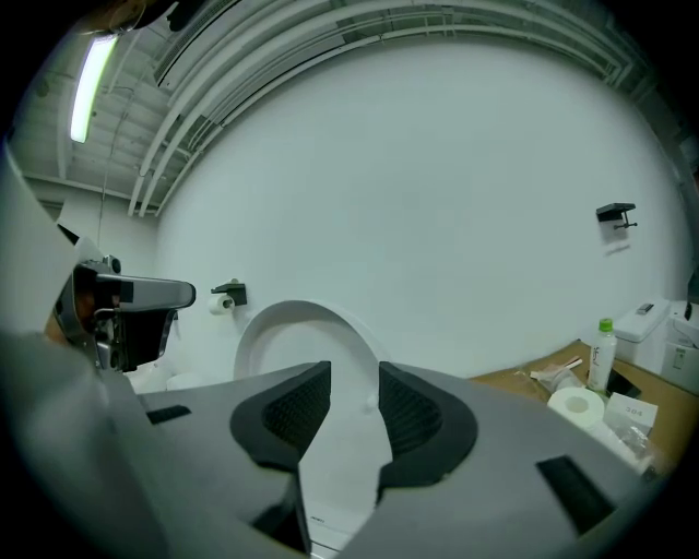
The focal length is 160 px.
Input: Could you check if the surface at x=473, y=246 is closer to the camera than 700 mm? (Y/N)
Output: Y.
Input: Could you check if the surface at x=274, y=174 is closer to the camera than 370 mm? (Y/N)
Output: N.
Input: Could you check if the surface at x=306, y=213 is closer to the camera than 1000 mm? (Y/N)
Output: Y.
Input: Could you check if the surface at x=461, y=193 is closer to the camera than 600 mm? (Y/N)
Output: Y.
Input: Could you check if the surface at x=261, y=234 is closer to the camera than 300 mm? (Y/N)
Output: N.
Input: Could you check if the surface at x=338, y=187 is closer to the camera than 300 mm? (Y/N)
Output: N.
